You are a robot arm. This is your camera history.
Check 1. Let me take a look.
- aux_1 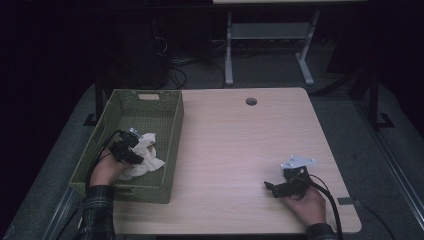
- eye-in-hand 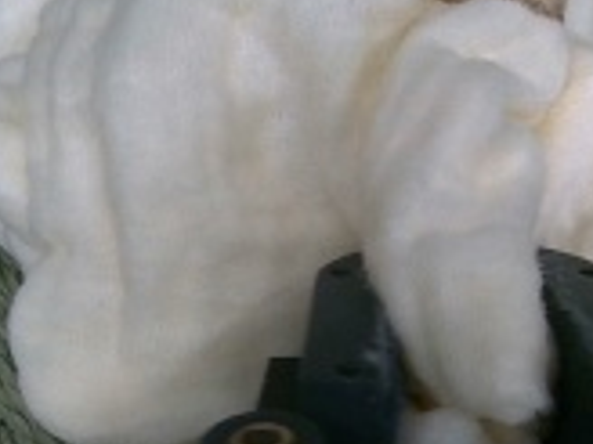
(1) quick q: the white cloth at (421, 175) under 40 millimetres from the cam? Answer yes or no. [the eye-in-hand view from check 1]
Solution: No
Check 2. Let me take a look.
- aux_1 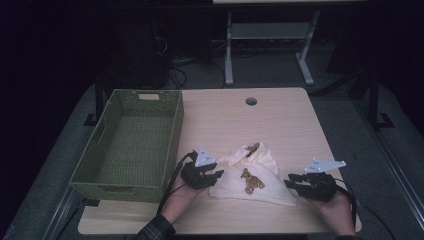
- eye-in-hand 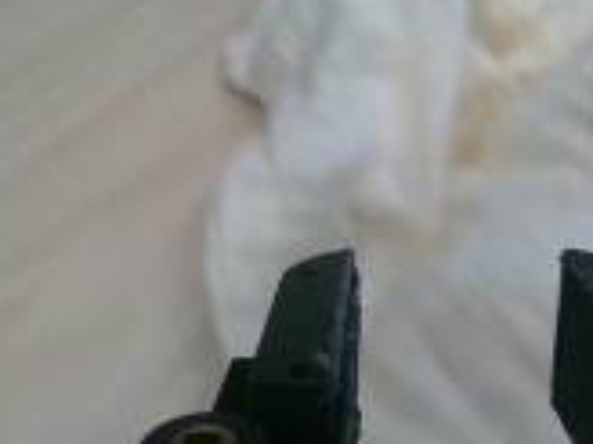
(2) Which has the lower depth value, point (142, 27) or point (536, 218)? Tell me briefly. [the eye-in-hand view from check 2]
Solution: Of point (142, 27) and point (536, 218), the lower depth value goes to point (536, 218).
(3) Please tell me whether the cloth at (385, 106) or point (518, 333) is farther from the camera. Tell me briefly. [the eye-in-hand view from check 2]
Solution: Depth comparison of the cloth at (385, 106) and point (518, 333): the farther is the cloth at (385, 106).
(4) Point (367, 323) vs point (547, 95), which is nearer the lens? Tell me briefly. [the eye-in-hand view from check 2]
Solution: Measured from the camera, the closer of point (367, 323) and point (547, 95) is point (367, 323).
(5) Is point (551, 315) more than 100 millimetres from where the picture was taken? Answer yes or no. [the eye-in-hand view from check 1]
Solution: No
